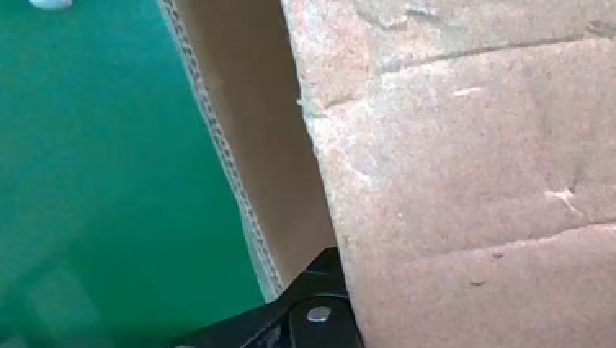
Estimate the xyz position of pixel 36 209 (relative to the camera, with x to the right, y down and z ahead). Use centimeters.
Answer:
(-54.0, 7.7, 160.4)

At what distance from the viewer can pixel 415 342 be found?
0.416ft

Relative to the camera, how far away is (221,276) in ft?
5.08

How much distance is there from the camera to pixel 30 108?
57.19 inches

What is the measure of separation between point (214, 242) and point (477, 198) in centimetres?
140.4

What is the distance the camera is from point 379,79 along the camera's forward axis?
0.11 metres

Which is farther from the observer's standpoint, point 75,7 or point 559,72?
point 75,7

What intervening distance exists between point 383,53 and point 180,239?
4.750ft

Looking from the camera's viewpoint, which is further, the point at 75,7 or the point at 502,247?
the point at 75,7

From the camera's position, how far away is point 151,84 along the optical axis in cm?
132.7

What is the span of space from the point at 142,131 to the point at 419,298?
1311 mm

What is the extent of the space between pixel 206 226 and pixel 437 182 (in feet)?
4.55

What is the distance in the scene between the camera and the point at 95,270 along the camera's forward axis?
1656mm

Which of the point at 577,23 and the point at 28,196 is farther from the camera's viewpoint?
the point at 28,196

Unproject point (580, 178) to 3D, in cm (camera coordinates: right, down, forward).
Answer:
(4.5, 0.1, 11.2)

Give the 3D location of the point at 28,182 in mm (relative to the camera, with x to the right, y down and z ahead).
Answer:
(-541, 20, 1566)

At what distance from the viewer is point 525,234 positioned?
11.7 centimetres

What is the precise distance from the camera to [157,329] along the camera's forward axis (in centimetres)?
170.9

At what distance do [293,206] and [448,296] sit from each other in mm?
146

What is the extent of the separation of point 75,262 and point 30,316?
0.898 ft

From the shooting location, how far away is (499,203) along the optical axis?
11.5 cm
